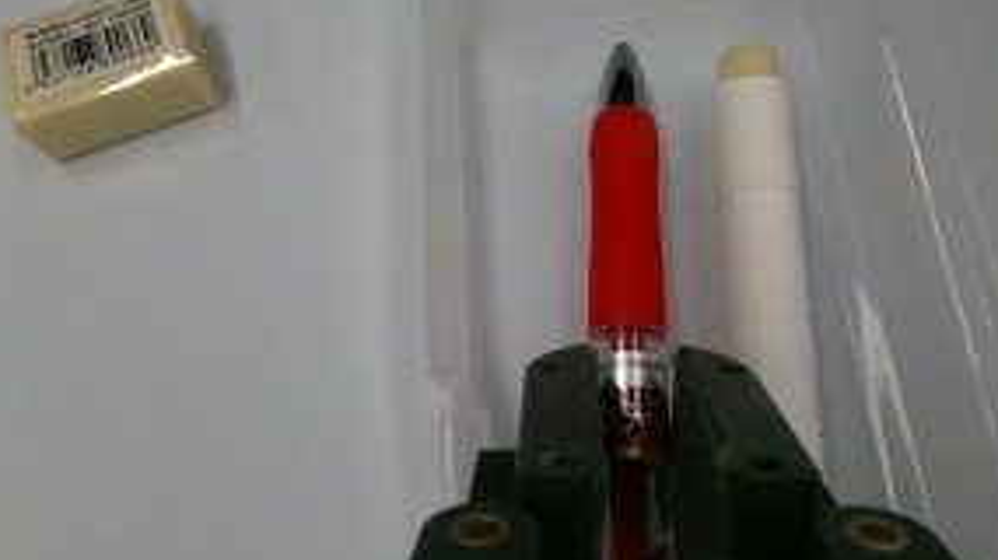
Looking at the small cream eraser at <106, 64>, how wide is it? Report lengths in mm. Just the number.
24
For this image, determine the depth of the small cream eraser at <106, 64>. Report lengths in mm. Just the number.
132
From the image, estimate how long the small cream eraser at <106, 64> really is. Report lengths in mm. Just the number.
35
